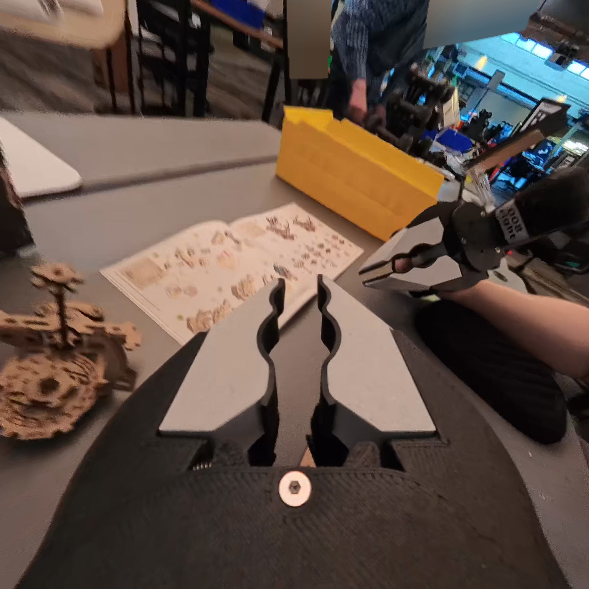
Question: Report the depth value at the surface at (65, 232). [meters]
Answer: It's 0.243 meters away.

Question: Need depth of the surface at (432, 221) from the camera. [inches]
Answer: 10.5 inches.

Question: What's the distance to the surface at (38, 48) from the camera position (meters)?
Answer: Looks like 2.510 meters.

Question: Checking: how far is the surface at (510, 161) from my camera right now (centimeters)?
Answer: Roughly 466.8 centimeters from the viewpoint.

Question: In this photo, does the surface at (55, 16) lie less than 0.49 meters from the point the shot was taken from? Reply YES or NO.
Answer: YES

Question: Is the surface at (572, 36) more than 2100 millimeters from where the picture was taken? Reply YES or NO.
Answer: YES

